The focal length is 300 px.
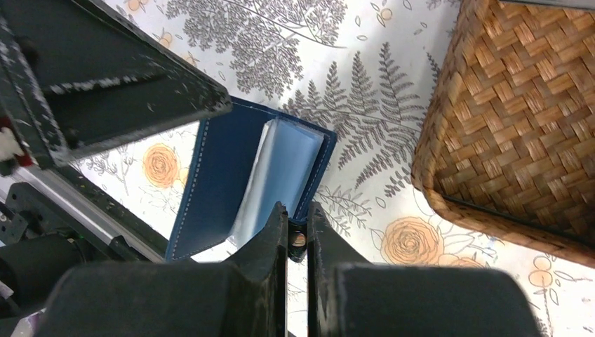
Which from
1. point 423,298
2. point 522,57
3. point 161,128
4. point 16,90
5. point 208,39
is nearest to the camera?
point 423,298

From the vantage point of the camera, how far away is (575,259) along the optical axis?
119mm

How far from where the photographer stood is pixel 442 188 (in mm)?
202

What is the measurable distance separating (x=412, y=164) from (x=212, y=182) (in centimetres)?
13.0

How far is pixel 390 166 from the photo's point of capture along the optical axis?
212mm

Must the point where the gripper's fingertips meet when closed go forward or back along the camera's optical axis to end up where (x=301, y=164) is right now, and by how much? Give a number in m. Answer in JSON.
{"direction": "forward", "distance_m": 0.023}

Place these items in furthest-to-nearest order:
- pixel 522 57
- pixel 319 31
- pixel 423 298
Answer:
pixel 319 31 → pixel 522 57 → pixel 423 298

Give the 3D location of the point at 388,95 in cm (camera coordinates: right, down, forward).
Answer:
(6.0, -5.3, 20.9)

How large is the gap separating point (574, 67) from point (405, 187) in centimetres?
11.9

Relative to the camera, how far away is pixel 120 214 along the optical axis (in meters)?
0.283

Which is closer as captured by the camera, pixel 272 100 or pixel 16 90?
pixel 16 90

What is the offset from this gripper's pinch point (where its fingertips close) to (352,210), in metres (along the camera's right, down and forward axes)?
(0.039, 0.009, 0.072)

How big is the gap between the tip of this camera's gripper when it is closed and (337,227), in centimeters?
8.4

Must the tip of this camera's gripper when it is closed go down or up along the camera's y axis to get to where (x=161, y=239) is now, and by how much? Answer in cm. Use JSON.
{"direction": "down", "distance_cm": 4.3}

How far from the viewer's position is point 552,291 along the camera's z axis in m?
0.190

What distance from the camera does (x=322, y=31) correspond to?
21.8 cm

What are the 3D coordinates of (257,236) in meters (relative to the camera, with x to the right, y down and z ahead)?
(-0.014, 0.021, 0.099)

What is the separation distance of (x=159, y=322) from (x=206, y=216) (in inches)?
6.50

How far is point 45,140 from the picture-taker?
0.098m

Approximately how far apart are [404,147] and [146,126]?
158mm

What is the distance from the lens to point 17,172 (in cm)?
31.0

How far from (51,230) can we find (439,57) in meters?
0.378

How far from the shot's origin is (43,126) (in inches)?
3.82

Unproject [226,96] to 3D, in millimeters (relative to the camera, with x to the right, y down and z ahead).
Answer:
(-38, -39, 156)

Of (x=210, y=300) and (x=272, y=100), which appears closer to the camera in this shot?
(x=210, y=300)

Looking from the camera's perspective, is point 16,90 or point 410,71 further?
point 410,71

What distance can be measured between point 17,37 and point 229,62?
150mm
